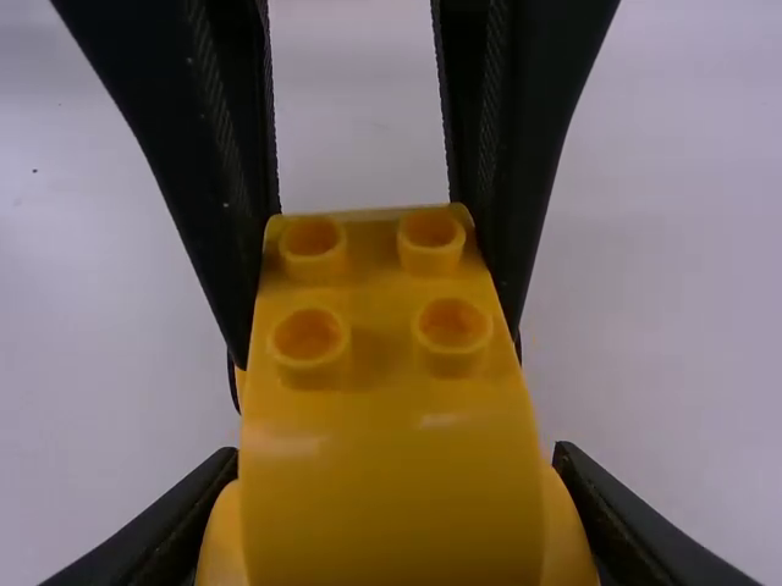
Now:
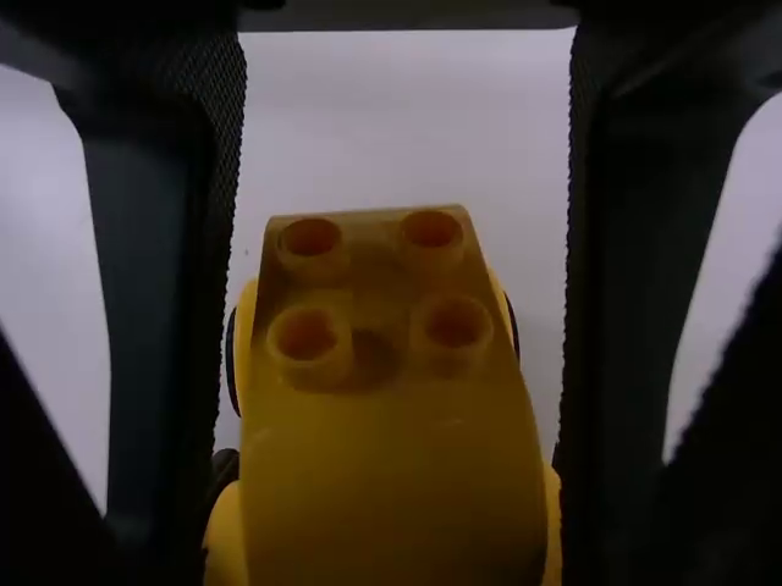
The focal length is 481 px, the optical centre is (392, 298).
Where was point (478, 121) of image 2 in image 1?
[417, 103]
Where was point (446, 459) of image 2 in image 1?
moved
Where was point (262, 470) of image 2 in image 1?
on the gripper
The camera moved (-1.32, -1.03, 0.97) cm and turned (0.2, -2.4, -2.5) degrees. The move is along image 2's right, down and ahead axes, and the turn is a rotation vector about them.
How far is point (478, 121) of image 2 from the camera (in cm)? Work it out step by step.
In image 1: (417, 103)
Lens distortion: small
Corrected for the turn = (417, 103) rotated by (-0.2, 2.4, 2.5) degrees = (446, 106)
Shift in x = 446 - 478 = -32 px
Pixels from centre = 446 - 392 = 54 px
Depth = (focal length · move right - pixels from centre · move ahead) / shift = (481 · (-1.32) - 54 · 0.97) / (-32) = (-634.92 - 52.38) / (-32) = -687.3 / (-32) = 21.5 cm
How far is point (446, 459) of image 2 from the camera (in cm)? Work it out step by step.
In image 1: it moved, so can't triangulate
Depth by eye ≈ 5.8 cm
